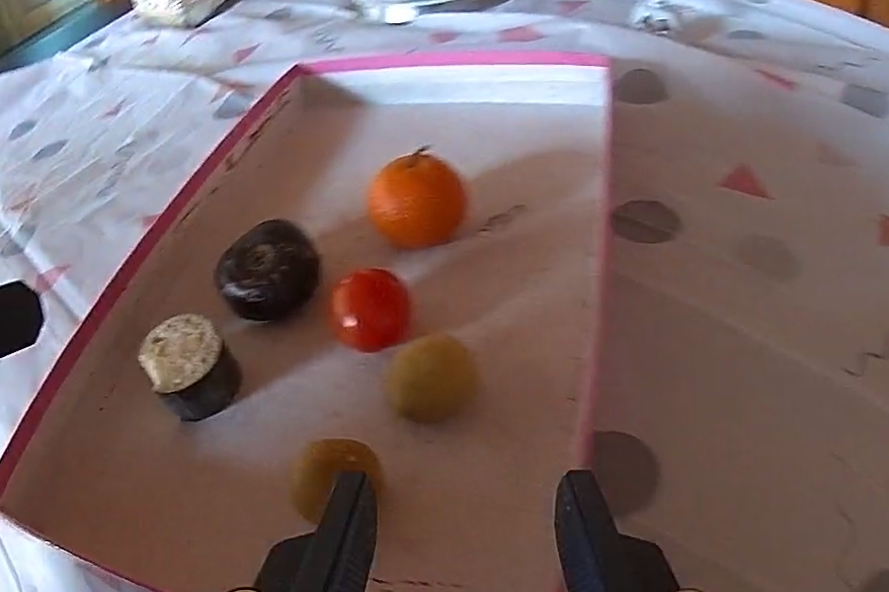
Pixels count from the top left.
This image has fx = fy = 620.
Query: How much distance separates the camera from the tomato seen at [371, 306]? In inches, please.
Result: 8.2
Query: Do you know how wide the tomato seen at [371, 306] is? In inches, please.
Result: 1.1
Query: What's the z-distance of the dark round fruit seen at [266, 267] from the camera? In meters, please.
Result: 0.227
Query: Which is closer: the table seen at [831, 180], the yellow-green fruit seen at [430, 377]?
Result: yellow-green fruit
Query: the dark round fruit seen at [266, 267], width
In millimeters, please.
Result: 41
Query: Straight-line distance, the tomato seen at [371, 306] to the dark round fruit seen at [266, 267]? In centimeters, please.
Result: 5.0
